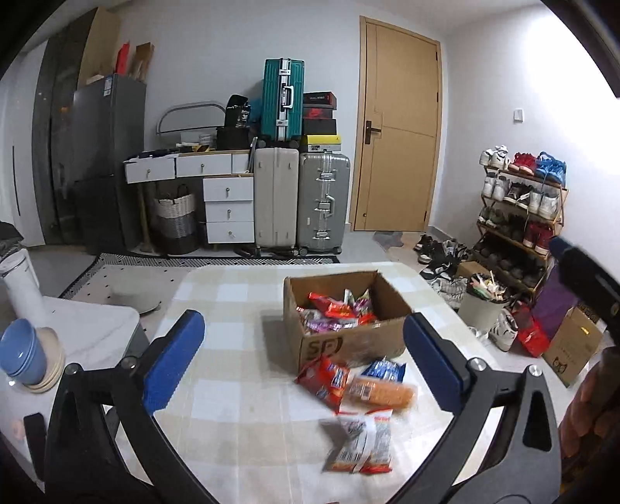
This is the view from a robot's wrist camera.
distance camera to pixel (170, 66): 1.69 m.
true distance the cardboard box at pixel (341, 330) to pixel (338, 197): 1.62 m.
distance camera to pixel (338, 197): 1.90 m.
